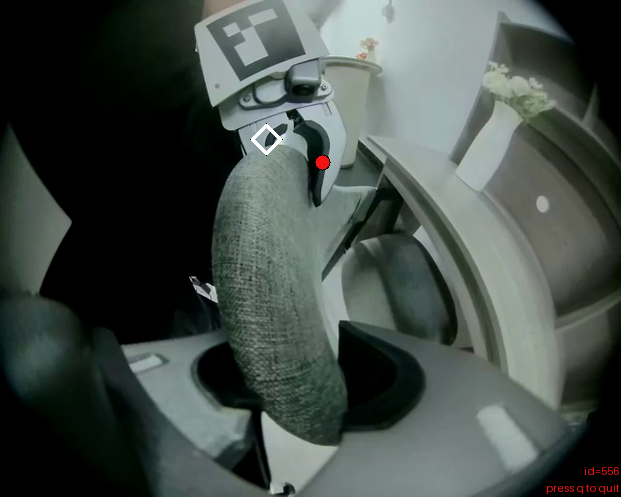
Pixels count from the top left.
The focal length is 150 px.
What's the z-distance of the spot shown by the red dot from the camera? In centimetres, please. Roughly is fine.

about 15cm

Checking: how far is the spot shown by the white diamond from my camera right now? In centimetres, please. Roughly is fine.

about 12cm

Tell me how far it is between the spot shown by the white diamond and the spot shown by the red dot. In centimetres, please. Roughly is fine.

about 6cm

